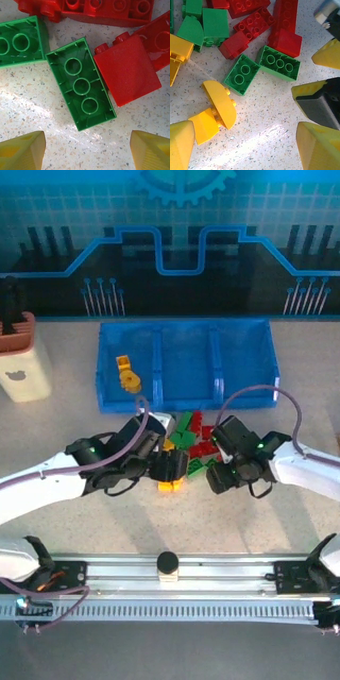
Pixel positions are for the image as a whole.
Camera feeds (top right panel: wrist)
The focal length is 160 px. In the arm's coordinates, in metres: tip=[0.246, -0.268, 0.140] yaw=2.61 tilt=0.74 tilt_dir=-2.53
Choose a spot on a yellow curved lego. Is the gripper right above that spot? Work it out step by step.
Yellow curved lego: at (219, 103)
Spot straight below the gripper: (213, 115)
Offset right in the picture ≈ 0.003 m
Offset up in the picture ≈ 0.015 m
Picture right, in the arm's axes = (cos(yaw), sin(yaw)) = (cos(2.61), sin(2.61)) = (-0.862, 0.507)
Picture up, in the arm's axes = (-sin(yaw), cos(yaw)) = (-0.507, -0.862)
Move = offset right · picture right + offset up · picture up = 0.003 · (-0.862, 0.507) + 0.015 · (-0.507, -0.862) = (-0.010, -0.011) m
Target = tip + move = (0.246, -0.268) + (-0.010, -0.011) = (0.236, -0.279) m
Distance to move = √((-0.010)² + (-0.011)²) = 0.015 m
Lined up (within 0.02 m)? 0.015 < 0.02, so yes
